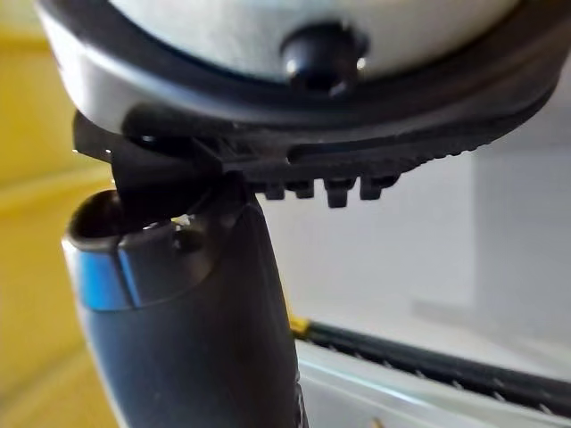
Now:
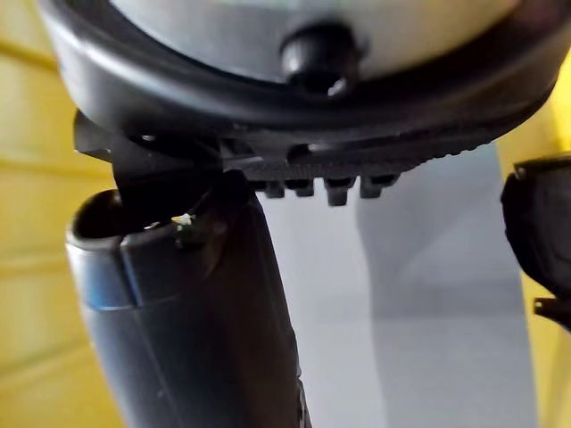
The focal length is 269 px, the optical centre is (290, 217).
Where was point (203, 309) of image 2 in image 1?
on the gripper
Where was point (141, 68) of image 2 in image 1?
moved
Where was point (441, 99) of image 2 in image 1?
on the gripper
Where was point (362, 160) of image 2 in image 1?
on the gripper
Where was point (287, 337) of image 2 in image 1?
on the gripper
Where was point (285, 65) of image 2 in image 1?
moved
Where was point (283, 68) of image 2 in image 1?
moved
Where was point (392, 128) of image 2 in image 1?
on the gripper
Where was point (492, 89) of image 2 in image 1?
on the gripper
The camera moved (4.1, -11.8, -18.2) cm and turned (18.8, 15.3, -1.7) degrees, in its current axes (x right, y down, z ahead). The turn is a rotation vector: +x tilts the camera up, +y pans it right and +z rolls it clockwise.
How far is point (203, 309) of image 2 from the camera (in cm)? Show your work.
In image 1: it moves with the camera, so can't triangulate
Depth by eye ~ 5.6 cm
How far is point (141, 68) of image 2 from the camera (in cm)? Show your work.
In image 1: it moved, so can't triangulate
Depth by eye ~ 5.3 cm
